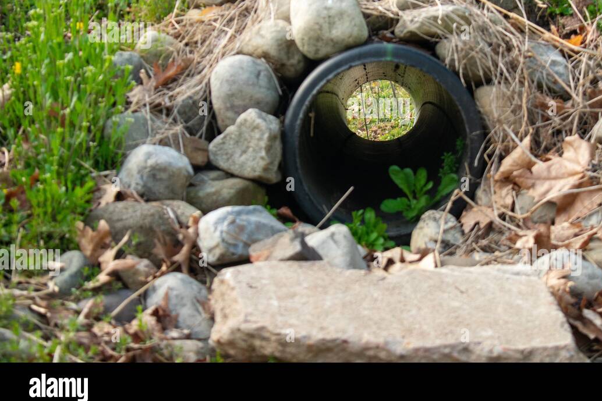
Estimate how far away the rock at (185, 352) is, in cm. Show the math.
Opposite edges: (161, 350), (211, 350)
Actual span ≈ 20.4 cm
Span in the image = 211 - 161 = 50 px
Focal length ≈ 810 px
Distance from the camera = focal length × actual span / span in the image = 810 × 20.4 / 50 = 330.5 cm
